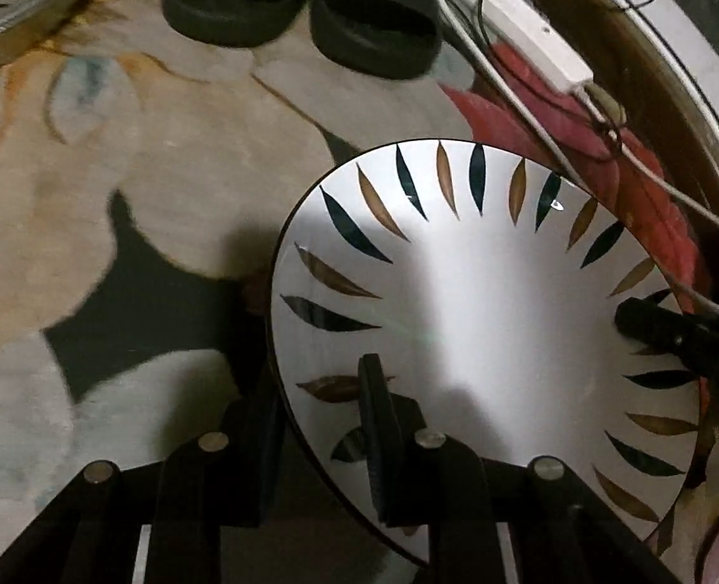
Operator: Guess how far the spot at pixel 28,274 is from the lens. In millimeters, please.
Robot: 127 mm
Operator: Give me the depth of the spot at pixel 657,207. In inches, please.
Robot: 13.2 in
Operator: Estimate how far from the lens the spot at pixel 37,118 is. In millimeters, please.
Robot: 143 mm
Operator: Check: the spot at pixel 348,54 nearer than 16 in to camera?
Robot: Yep
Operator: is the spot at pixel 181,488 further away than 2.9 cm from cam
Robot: Yep
